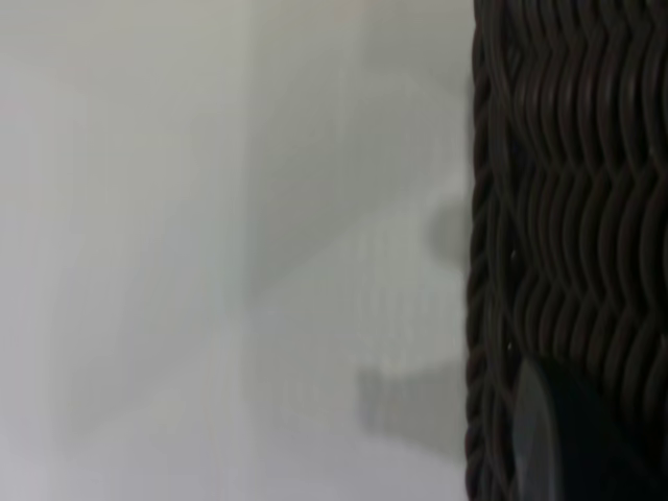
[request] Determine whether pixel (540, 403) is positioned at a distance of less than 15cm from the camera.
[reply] Yes.
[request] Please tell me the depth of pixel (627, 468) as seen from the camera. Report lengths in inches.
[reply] About 3.5in.
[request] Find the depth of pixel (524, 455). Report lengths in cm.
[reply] About 11.8cm.
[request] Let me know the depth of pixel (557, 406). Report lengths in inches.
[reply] About 4.1in.
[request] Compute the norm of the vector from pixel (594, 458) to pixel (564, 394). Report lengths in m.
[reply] About 0.019m.
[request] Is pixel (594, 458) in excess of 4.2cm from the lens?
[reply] Yes.
